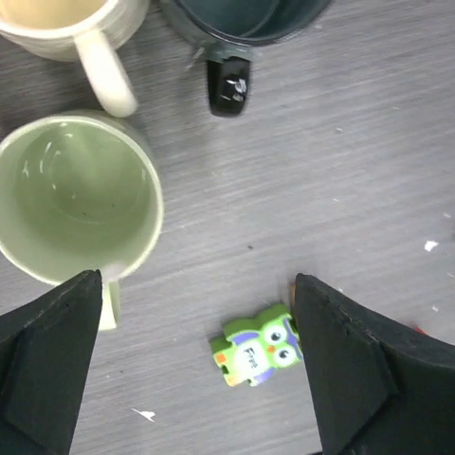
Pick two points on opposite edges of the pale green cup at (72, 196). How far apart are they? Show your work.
Physical span ≈ 8.6 cm
Opposite edges: (2, 143), (149, 253)
Apparent span = √((149 − 2)² + (253 − 143)²) = 184 px
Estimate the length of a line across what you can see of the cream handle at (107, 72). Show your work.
Physical span ≈ 1.7 cm
Opposite edges: (89, 82), (122, 66)
Apparent span = √((122 − 89)² + (82 − 66)²) = 37 px
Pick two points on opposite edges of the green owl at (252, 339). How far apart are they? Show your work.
Physical span ≈ 5.3 cm
Opposite edges: (242, 318), (270, 374)
Apparent span = √((270 − 242)² + (374 − 318)²) = 63 px
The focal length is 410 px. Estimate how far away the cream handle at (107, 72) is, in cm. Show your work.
Depth = focal length × physical span ÷ apparent span = 410 × 1.7 ÷ 37 = 18.8 cm
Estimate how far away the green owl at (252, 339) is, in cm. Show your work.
Depth = focal length × physical span ÷ apparent span = 410 × 5.3 ÷ 63 = 34.5 cm
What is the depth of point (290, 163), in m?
0.298
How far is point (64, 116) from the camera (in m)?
0.187
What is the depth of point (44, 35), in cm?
17.7
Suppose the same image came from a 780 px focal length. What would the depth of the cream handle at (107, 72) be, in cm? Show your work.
Depth = focal length × physical span ÷ apparent span = 780 × 1.7 ÷ 37 = 35.8 cm
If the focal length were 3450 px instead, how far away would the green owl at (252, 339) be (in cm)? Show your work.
Depth = focal length × physical span ÷ apparent span = 3450 × 5.3 ÷ 63 = 290.2 cm
